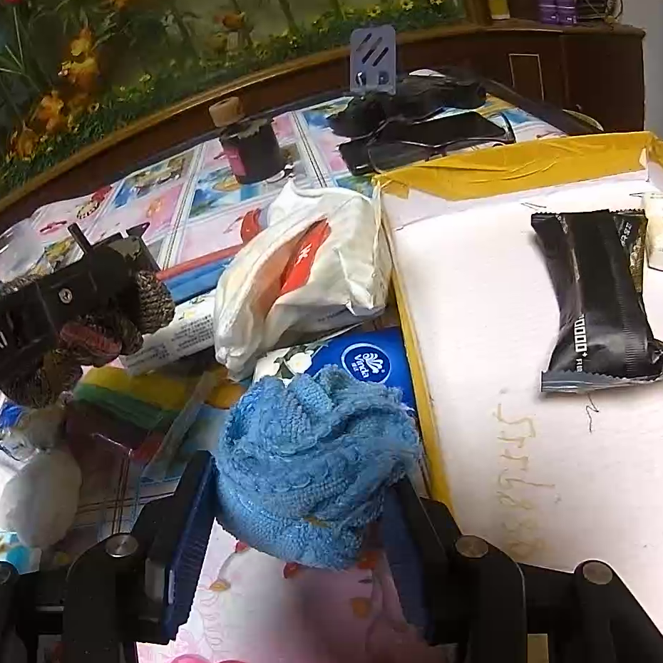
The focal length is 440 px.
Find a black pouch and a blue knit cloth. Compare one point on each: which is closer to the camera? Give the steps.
Black pouch: pixel (604, 346), depth ≈ 14.2 cm
Blue knit cloth: pixel (307, 455), depth ≈ 10.4 cm
Depths: 10.4 < 14.2
Closer: blue knit cloth
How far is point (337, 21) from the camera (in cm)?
109.0
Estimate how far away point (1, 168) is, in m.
1.24
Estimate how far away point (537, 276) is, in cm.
22.0
